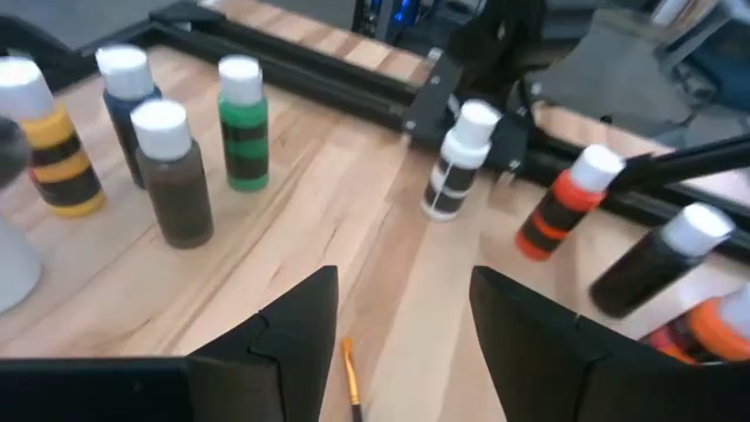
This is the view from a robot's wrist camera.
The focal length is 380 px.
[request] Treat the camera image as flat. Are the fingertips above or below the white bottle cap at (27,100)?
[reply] In the camera image, the fingertips are below the white bottle cap at (27,100).
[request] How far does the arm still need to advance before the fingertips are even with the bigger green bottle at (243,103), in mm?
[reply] 168 millimeters more.
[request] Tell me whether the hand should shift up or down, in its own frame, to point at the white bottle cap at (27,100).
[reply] In the gripper's frame, the vertical direction toward the white bottle cap at (27,100) is up.
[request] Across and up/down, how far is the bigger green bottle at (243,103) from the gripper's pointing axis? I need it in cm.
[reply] In the gripper's frame, pointing the fingers straight at the bigger green bottle at (243,103) calls for a shift of 10.1 centimeters to the left and 3.9 centimeters up.
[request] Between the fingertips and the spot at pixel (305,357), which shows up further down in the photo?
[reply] In the photo, the spot at pixel (305,357) appears further down.
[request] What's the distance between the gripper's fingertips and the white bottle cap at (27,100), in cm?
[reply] About 23.7 centimeters from the white bottle cap at (27,100).
